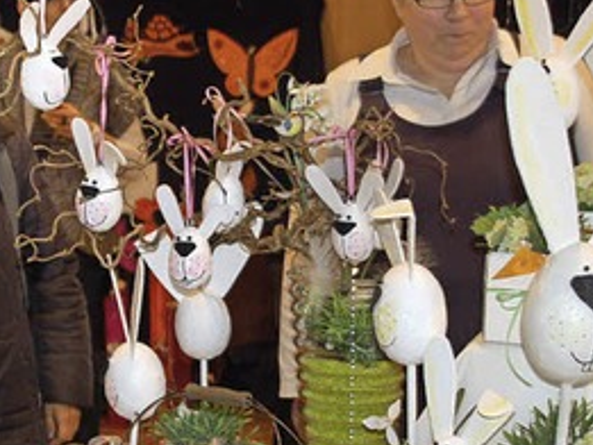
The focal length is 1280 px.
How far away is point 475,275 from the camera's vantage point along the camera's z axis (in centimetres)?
214

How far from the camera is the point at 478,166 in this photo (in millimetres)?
2203

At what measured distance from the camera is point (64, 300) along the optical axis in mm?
2268

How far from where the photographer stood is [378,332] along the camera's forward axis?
145 centimetres

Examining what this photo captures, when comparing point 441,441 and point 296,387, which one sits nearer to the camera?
point 441,441

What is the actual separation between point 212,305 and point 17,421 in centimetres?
62

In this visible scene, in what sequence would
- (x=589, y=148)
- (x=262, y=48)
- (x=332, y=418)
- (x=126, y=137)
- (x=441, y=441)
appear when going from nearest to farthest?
(x=441, y=441), (x=332, y=418), (x=589, y=148), (x=126, y=137), (x=262, y=48)

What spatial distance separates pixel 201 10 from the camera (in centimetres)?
406

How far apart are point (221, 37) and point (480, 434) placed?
110 inches

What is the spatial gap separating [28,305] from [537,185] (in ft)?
4.04

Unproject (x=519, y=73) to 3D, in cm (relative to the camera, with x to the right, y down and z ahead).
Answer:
(21, -14, 124)

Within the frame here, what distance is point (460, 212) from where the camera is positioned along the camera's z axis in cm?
220

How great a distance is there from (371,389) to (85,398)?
826mm

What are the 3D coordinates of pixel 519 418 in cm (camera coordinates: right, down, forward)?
(25, 22, 147)

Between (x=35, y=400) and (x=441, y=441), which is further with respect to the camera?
(x=35, y=400)

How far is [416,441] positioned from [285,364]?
0.59 metres

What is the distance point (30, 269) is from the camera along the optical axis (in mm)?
2263

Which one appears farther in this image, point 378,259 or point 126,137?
point 126,137

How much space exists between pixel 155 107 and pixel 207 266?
2.56 meters

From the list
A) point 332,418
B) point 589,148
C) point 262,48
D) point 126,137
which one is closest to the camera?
point 332,418

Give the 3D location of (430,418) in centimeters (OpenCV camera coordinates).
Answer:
(14, 21, 139)

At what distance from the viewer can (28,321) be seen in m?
2.20

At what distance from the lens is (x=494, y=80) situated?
2.24 m
